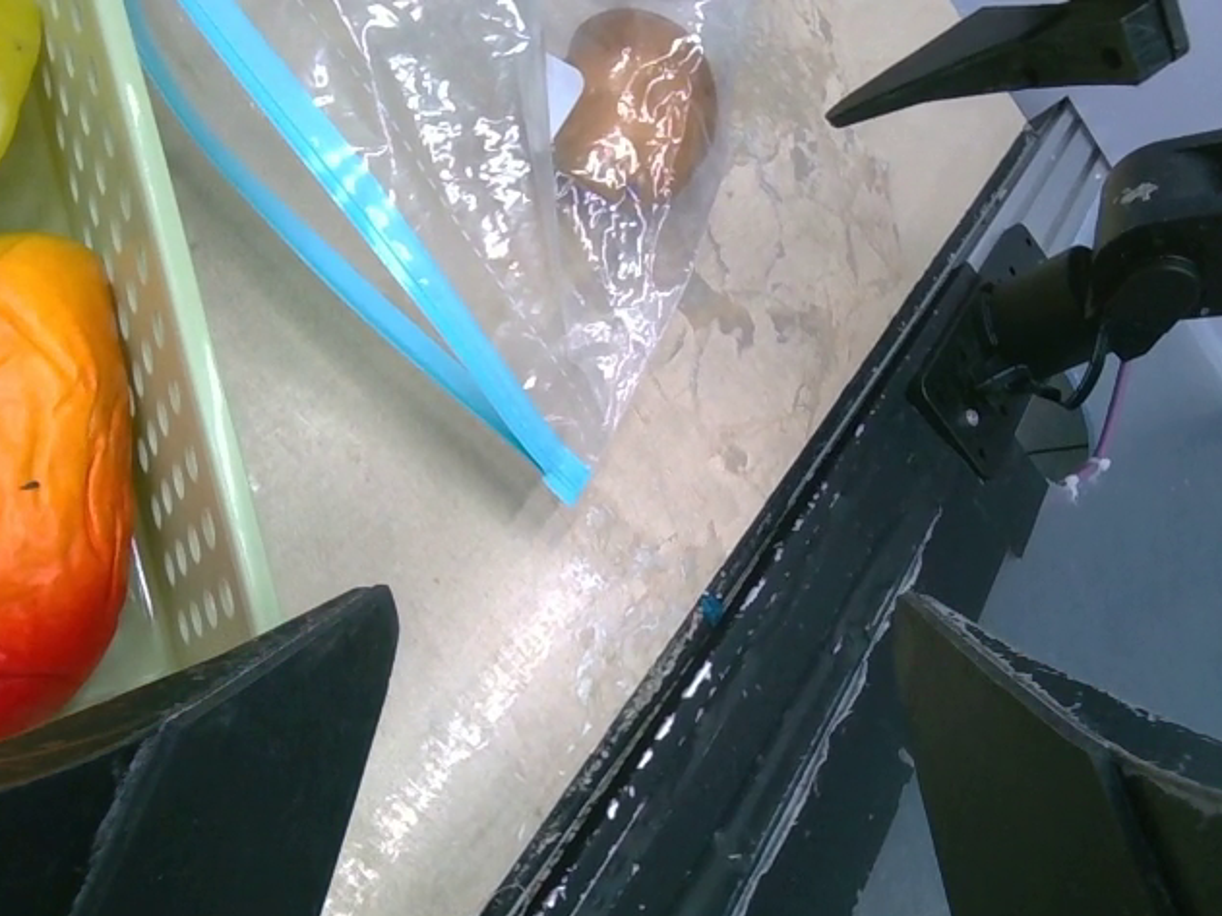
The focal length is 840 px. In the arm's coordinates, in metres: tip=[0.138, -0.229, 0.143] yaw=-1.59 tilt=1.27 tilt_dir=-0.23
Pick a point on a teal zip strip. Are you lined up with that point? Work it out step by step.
Teal zip strip: at (264, 76)
Going straight down, the gripper lands at: (402, 679)
Error right in the image ≈ -0.074 m
Error up in the image ≈ 0.144 m
Image right, in the arm's axes = (cos(yaw), sin(yaw)) = (cos(-1.59), sin(-1.59)) = (-0.019, -1.000)
Image up, in the arm's axes = (-sin(yaw), cos(yaw)) = (1.000, -0.019)
Move = error right × image right + error up × image up = -0.074 × (-0.019, -1.000) + 0.144 × (1.000, -0.019) = (0.145, 0.071) m
Goal = tip + move = (0.138, -0.229) + (0.145, 0.071) = (0.283, -0.158) m
Distance to move = √(0.145² + 0.071²) = 0.161 m
Lined up (within 0.02 m)? 0.161 ≥ 0.02, so no
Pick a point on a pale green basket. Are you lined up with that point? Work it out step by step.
Pale green basket: at (76, 184)
Going straight down, the gripper lands at: (402, 679)
Error right in the image ≈ -0.108 m
Error up in the image ≈ 0.112 m
Image right, in the arm's axes = (cos(yaw), sin(yaw)) = (cos(-1.59), sin(-1.59)) = (-0.019, -1.000)
Image up, in the arm's axes = (-sin(yaw), cos(yaw)) = (1.000, -0.019)
Move = error right × image right + error up × image up = -0.108 × (-0.019, -1.000) + 0.112 × (1.000, -0.019) = (0.114, 0.106) m
Goal = tip + move = (0.138, -0.229) + (0.114, 0.106) = (0.252, -0.123) m
Distance to move = √(0.114² + 0.106²) = 0.156 m
Lined up (within 0.02 m)? 0.156 ≥ 0.02, so no
